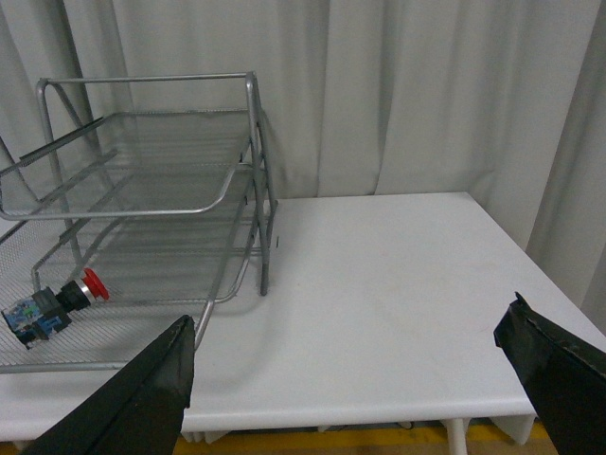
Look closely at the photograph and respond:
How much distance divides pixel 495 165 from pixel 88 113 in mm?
749

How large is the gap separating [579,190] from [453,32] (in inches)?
14.71

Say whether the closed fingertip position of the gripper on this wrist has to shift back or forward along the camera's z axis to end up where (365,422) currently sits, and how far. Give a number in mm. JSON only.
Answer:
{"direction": "forward", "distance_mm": 263}

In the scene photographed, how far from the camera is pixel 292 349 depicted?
0.434m

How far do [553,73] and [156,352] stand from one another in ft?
2.363

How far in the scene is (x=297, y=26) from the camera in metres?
0.594

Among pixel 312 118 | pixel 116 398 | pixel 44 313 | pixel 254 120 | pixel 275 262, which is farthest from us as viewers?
pixel 312 118

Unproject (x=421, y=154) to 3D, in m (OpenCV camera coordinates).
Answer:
(0.226, -0.147, 0.718)

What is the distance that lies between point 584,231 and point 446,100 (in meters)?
0.352

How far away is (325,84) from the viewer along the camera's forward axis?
2.093ft

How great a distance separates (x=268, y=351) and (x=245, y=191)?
0.209m

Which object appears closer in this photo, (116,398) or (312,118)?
(116,398)

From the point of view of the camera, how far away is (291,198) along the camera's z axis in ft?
2.518

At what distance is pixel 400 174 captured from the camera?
741mm

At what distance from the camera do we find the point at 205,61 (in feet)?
2.012

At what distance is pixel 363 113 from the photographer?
669 millimetres

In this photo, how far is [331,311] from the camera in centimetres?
48.8

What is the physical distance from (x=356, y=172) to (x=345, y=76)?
0.596ft

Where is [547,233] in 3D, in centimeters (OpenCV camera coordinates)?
(50.4, 0.3, 77.1)

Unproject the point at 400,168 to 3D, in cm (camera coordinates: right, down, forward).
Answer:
(18.7, -12.4, 72.9)

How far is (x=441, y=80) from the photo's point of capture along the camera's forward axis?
0.643 metres

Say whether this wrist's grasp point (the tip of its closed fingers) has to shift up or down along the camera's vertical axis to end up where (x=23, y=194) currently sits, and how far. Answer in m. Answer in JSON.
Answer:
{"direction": "up", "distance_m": 0.064}

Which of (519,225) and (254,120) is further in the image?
(519,225)

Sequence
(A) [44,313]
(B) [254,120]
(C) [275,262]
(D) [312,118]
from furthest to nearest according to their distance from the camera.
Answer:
1. (D) [312,118]
2. (C) [275,262]
3. (B) [254,120]
4. (A) [44,313]

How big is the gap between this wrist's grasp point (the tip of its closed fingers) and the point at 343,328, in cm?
37.5

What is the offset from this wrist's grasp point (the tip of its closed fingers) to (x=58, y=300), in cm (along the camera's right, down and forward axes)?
(-23.2, 4.0, 24.1)

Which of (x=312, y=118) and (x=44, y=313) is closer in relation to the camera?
(x=44, y=313)
